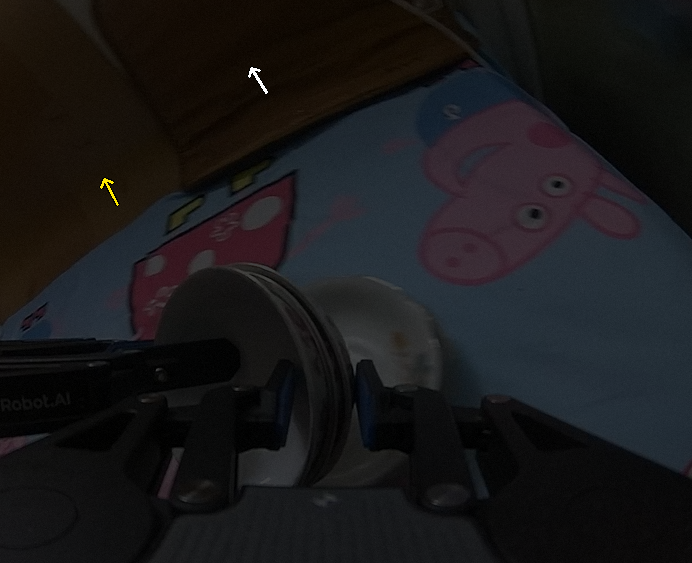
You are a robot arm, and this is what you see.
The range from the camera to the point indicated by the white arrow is 44.5 centimetres.
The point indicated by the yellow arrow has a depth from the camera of 51.0 centimetres.
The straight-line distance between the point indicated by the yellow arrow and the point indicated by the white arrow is 25.9 centimetres.
